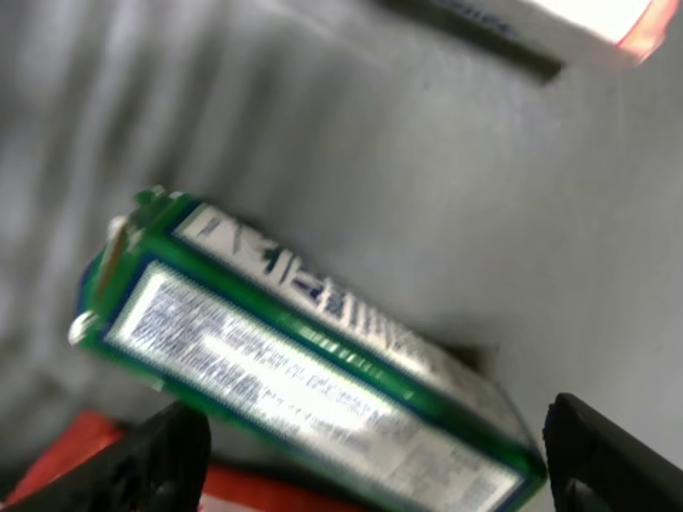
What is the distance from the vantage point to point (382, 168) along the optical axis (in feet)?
0.334

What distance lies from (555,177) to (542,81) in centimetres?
2.1

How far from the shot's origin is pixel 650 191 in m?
0.102

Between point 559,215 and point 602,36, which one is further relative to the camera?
point 559,215

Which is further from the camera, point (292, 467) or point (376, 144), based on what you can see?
point (292, 467)

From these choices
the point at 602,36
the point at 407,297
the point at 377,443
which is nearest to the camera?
the point at 602,36

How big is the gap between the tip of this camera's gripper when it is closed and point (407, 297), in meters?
0.031

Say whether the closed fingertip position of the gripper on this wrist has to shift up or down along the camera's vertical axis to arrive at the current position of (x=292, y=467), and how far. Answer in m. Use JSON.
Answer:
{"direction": "down", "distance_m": 0.023}

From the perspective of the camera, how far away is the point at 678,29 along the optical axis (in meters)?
0.090

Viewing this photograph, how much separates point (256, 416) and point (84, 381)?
0.060 metres

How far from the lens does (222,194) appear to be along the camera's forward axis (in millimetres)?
104

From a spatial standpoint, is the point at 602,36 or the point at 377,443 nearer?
the point at 602,36

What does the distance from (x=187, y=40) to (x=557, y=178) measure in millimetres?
84

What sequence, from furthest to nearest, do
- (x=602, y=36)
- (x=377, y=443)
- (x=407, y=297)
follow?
(x=407, y=297) > (x=377, y=443) > (x=602, y=36)

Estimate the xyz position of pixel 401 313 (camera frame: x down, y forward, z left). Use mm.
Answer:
(14, 113, -15)

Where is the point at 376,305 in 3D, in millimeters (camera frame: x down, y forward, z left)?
(12, 113, -9)

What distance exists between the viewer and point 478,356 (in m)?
0.117

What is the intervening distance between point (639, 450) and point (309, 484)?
0.087 metres

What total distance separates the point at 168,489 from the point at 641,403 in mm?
120

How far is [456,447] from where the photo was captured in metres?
0.088

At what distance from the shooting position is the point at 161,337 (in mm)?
81

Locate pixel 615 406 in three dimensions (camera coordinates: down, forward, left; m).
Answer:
(0.042, 0.122, -0.076)

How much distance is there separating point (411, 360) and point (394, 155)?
0.044 meters

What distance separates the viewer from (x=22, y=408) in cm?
12.0

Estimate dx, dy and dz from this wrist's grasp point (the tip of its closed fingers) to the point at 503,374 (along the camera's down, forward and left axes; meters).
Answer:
(-0.002, 0.024, -0.036)

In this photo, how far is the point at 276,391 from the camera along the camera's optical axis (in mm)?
84

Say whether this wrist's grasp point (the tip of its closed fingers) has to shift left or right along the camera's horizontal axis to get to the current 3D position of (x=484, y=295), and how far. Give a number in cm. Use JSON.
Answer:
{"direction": "right", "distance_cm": 2.8}
